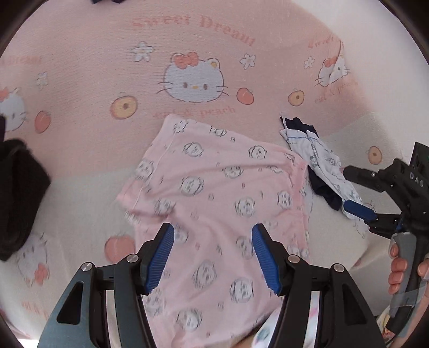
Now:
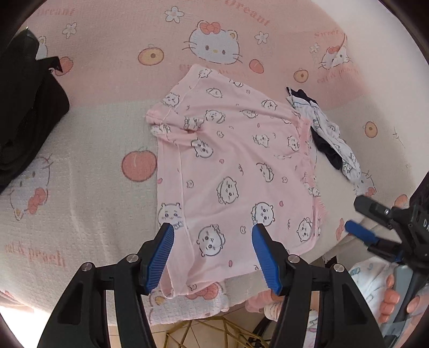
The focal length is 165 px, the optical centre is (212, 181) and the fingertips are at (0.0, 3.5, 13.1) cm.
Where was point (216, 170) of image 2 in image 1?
[191, 256]
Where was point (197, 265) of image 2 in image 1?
[178, 337]
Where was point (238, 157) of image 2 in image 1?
[215, 238]
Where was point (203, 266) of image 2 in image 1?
[184, 337]
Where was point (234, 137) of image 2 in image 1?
[212, 212]
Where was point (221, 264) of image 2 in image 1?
[199, 336]
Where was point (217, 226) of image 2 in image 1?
[194, 308]
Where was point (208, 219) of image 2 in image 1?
[185, 304]
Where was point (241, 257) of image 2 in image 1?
[217, 328]
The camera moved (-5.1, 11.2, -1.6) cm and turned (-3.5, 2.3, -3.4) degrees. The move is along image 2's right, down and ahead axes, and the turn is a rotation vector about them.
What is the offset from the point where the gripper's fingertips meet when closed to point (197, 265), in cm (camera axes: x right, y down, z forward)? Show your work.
Match in image 1: (178, 337)
Lens distortion: too large to triangulate
Depth by eye ~ 18.8 cm
Right of the camera ~ -2.0 cm
Down from the camera ~ 10.5 cm
From the fingertips = (right, down, depth) - fingertips = (-2.0, 10.5, 18.8) - (0.0, 3.5, 13.1) = (-2.0, 7.0, 5.7) cm
Between the fingers? no
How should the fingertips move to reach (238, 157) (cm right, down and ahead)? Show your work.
Match in image 1: (215, 238)
Lens distortion: small
Without the rotation = (215, 238) rotated by (3.5, -2.3, 3.4) degrees = (205, 227)
Parallax in y = 227 - 157 = 70 px
Pixels from centre = 227 - 181 = 46 px
Depth = (focal length * move down - pixels from centre * move ahead) / parallax = (165 * 11.2 - 46 * (-1.6)) / 70 = (1848 - (-73.6)) / 70 = 1921.6 / 70 = 27.5 cm
Right of the camera ~ 4.3 cm
Down from the camera ~ -4.2 cm
From the fingertips = (right, down, depth) - fingertips = (4.3, -4.2, 27.5) - (0.0, 3.5, 13.1) = (4.3, -7.7, 14.4) cm
Between the fingers? no
